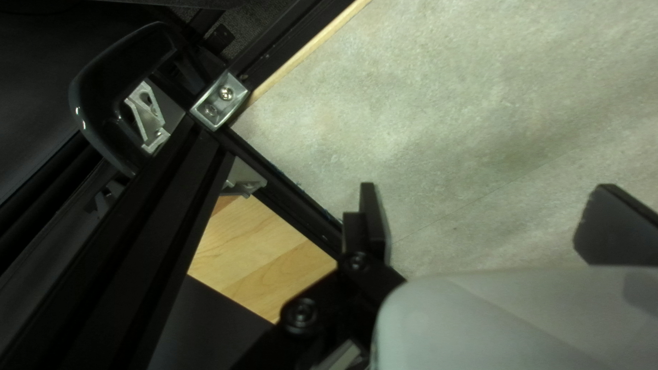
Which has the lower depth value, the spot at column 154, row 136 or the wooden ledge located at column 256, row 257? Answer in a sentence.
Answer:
I'd say the spot at column 154, row 136.
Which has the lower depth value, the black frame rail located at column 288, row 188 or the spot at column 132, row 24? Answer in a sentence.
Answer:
I'd say the black frame rail located at column 288, row 188.
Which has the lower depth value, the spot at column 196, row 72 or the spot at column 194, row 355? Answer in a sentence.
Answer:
I'd say the spot at column 196, row 72.
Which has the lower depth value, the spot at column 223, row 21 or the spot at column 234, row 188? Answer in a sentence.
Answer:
I'd say the spot at column 234, row 188.
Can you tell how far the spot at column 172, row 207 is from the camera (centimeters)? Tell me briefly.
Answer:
17.8cm, roughly.
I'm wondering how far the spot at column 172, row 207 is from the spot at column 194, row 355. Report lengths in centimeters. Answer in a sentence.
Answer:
I get 43.5cm.
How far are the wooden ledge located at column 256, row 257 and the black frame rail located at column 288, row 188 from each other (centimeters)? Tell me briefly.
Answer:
Close to 10.1cm.
